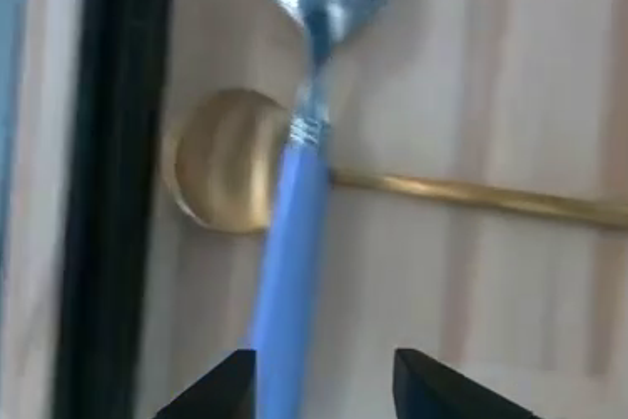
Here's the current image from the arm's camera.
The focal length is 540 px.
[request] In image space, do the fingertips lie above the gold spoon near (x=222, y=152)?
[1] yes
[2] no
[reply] [2]
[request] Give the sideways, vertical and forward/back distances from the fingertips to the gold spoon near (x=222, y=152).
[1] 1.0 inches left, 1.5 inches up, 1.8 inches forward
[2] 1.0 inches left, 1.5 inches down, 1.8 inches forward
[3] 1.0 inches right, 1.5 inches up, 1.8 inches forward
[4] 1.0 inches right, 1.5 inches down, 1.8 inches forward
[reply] [1]
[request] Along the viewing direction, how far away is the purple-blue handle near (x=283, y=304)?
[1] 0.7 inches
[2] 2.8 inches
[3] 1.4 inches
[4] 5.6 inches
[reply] [4]
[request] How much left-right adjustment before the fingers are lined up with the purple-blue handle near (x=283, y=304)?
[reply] 0.4 inches left
